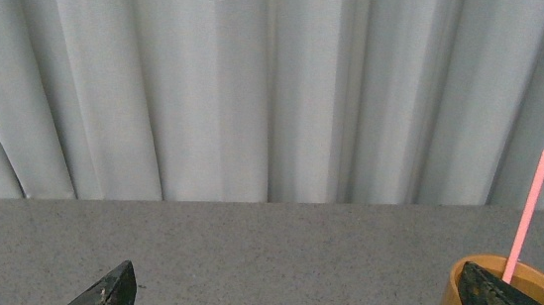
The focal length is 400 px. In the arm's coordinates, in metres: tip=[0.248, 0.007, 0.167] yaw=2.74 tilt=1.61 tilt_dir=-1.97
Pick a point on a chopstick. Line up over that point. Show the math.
Chopstick: pixel (525, 217)
Where the gripper would land: below the picture
Error right in the picture ≈ 0.207 m
Error up in the picture ≈ 0.191 m
Picture right, in the arm's axes = (cos(yaw), sin(yaw)) = (cos(2.74), sin(2.74)) = (-0.920, 0.391)
Picture up, in the arm's axes = (-sin(yaw), cos(yaw)) = (-0.391, -0.920)
Move = error right · picture right + error up · picture up = 0.207 · (-0.920, 0.391) + 0.191 · (-0.391, -0.920) = (-0.265, -0.095) m
Target = tip + move = (0.248, 0.007) + (-0.265, -0.095) = (-0.017, -0.088) m
Length of the move = √((-0.265)² + (-0.095)²) = 0.282 m
Lined up before the move (within 0.02 m)? 0.282 ≥ 0.02, so no
